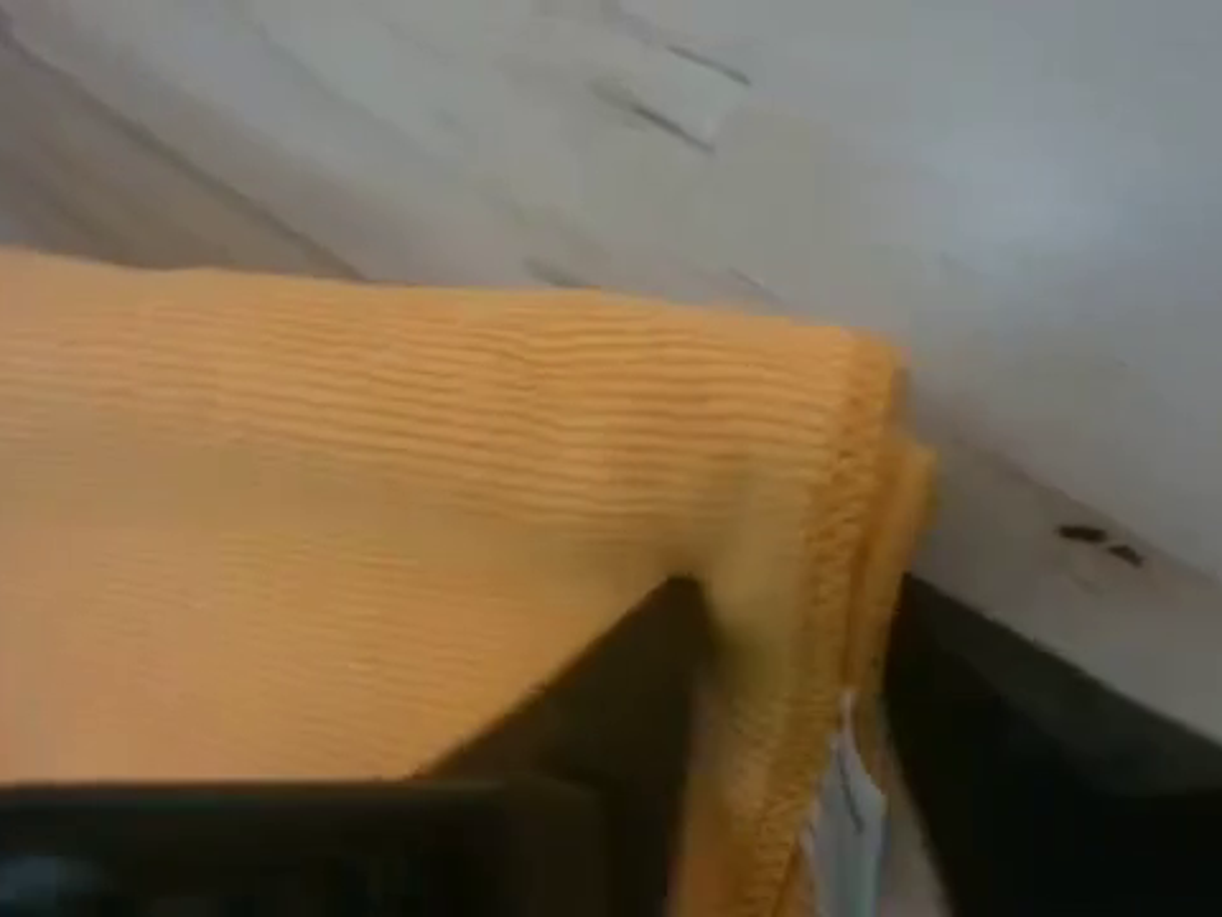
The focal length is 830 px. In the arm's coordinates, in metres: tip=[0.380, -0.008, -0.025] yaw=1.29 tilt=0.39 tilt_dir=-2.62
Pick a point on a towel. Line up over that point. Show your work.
Towel: at (838, 510)
Spot straight below the gripper: (790, 603)
Gap right in the image ≈ 0.009 m
Gap up in the image ≈ 0.016 m
Image right, in the arm's axes = (cos(yaw), sin(yaw)) = (cos(1.29), sin(1.29)) = (0.277, 0.961)
Image up, in the arm's axes = (-sin(yaw), cos(yaw)) = (-0.961, 0.277)
Move = gap right * image right + gap up * image up = 0.009 * (0.277, 0.961) + 0.016 * (-0.961, 0.277) = (-0.013, 0.013) m
Target = tip + move = (0.380, -0.008) + (-0.013, 0.013) = (0.367, 0.005) m
Length of the move = sqrt((-0.013)^2 + 0.013^2) = 0.018 m
Lined up before the move (within 0.02 m)? 0.018 < 0.02, so yes
